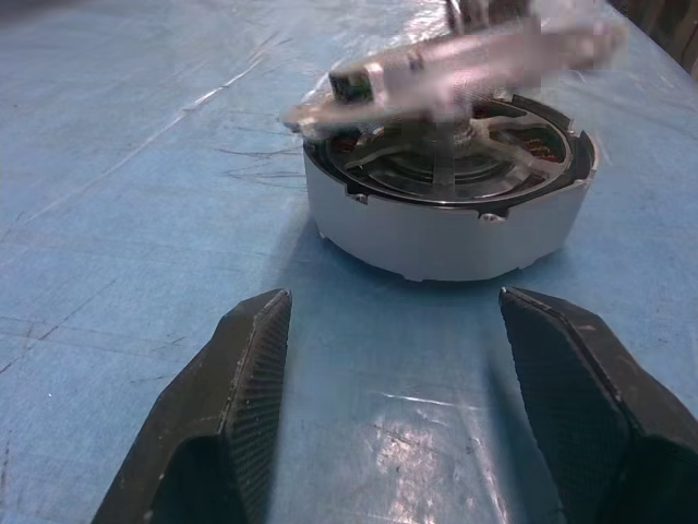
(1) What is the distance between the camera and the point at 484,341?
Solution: About 5in from the camera.
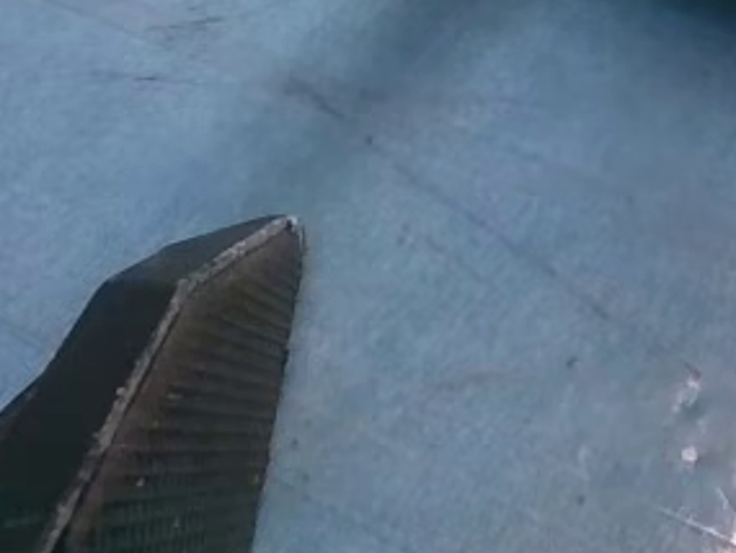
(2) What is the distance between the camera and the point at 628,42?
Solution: About 5in from the camera.
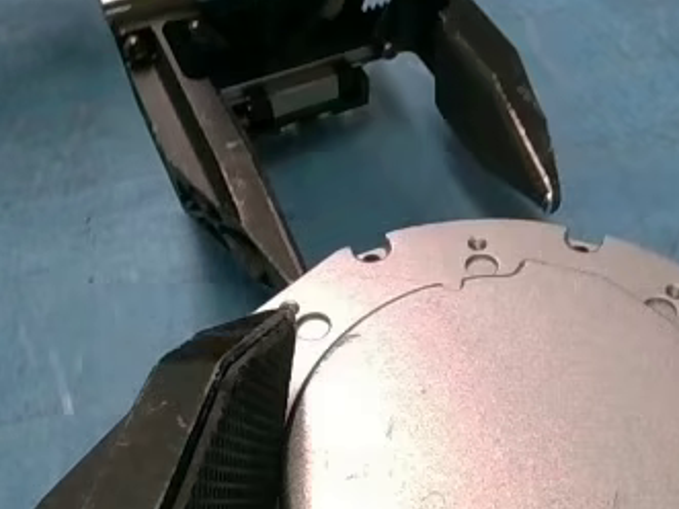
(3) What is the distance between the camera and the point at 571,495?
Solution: About 3in from the camera.
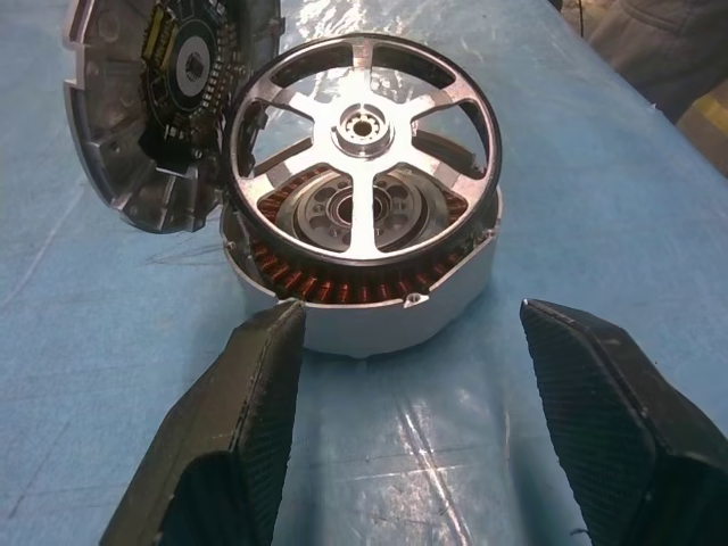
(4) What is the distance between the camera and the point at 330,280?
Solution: About 5in from the camera.
